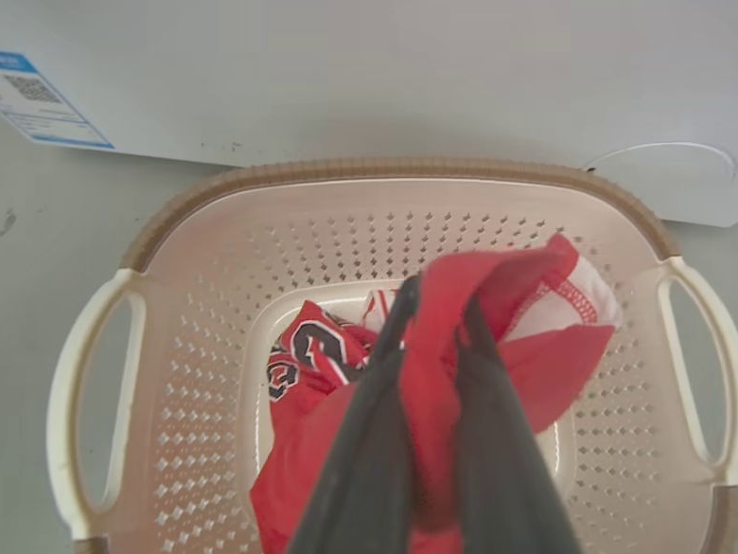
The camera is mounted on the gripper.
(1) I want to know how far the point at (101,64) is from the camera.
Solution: 30.6 cm
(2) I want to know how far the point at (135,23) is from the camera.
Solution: 26.6 cm
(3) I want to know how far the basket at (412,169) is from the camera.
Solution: 26.9 cm
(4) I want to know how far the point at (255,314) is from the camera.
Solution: 37.8 cm
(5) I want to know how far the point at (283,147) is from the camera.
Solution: 36.5 cm
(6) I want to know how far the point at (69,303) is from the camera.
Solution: 41.4 cm
